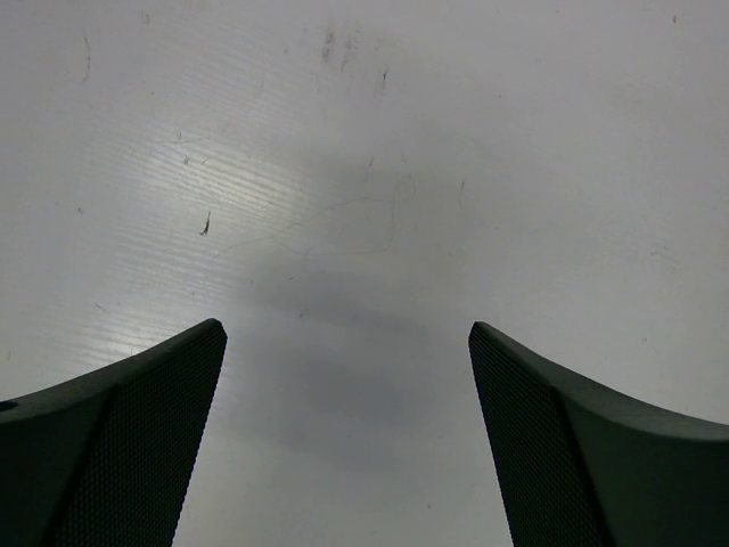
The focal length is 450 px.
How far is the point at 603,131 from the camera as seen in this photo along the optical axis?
0.315 m

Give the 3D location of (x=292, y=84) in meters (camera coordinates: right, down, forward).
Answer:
(-0.043, -0.117, 0.271)

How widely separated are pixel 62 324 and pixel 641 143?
1.326ft

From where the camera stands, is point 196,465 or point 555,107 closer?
point 196,465

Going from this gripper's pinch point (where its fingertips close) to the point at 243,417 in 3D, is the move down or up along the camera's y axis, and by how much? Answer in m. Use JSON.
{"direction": "down", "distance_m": 0.072}

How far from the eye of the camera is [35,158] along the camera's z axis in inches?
9.72

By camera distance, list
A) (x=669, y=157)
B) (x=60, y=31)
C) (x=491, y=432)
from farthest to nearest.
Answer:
(x=669, y=157) > (x=60, y=31) > (x=491, y=432)

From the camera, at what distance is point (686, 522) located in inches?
2.10

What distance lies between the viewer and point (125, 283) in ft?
0.857

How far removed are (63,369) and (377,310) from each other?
0.627ft

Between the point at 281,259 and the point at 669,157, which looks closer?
the point at 281,259

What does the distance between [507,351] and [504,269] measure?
0.206m

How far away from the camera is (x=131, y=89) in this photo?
25.4 centimetres

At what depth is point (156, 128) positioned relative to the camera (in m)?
0.258

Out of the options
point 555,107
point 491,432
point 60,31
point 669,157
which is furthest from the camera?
point 669,157

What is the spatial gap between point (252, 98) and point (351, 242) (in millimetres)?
105

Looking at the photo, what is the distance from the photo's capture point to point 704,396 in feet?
1.156

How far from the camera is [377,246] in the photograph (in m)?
0.290

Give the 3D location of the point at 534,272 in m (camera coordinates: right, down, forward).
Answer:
(0.121, -0.002, 0.313)

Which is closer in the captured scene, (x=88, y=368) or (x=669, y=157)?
(x=88, y=368)

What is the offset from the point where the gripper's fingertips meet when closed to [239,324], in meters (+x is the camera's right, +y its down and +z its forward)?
(-0.070, 0.012, 0.127)

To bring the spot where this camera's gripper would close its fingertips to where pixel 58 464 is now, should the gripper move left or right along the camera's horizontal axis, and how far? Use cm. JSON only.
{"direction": "left", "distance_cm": 4.3}

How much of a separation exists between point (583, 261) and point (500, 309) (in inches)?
2.84

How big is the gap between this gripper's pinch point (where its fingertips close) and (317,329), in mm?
140

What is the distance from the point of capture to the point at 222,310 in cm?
27.3

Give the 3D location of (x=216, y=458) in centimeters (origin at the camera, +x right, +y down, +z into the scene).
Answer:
(-9.2, 11.5, 28.0)

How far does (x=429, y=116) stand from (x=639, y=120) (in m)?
0.161
